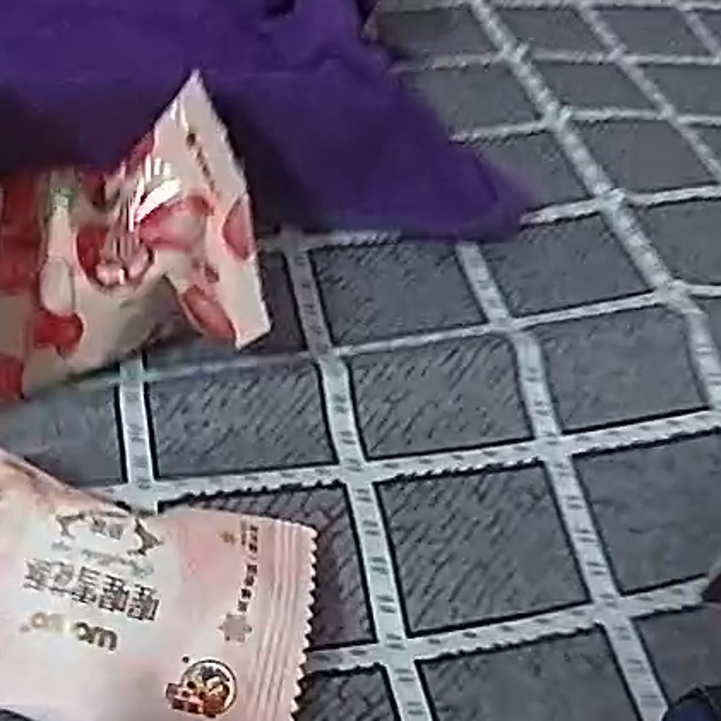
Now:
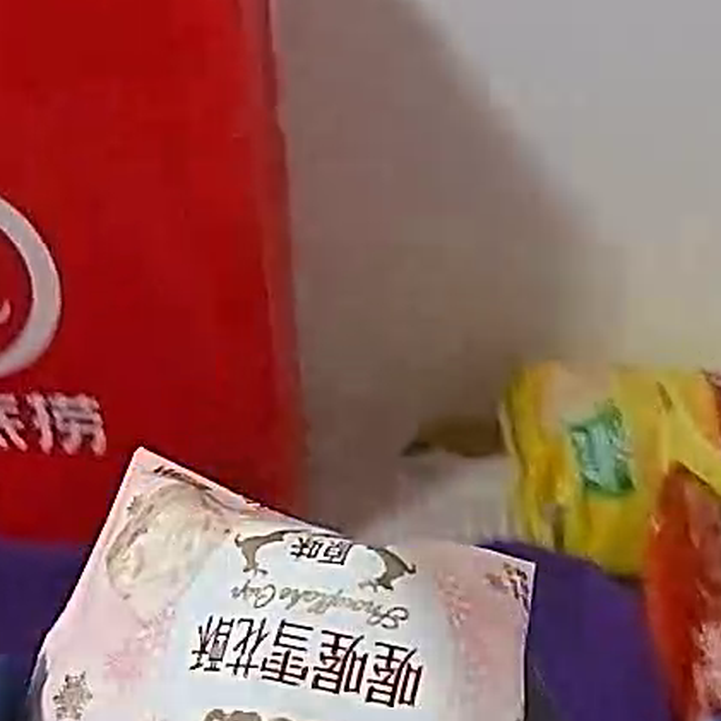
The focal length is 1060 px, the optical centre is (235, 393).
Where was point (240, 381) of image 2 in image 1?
out of view
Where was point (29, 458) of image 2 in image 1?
out of view
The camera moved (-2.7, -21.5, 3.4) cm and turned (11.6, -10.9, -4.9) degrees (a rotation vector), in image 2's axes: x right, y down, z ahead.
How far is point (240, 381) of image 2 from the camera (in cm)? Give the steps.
In image 1: out of view, so can't triangulate
Depth ≈ 37.8 cm
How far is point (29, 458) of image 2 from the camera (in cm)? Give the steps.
In image 1: out of view, so can't triangulate
Depth ≈ 40.8 cm
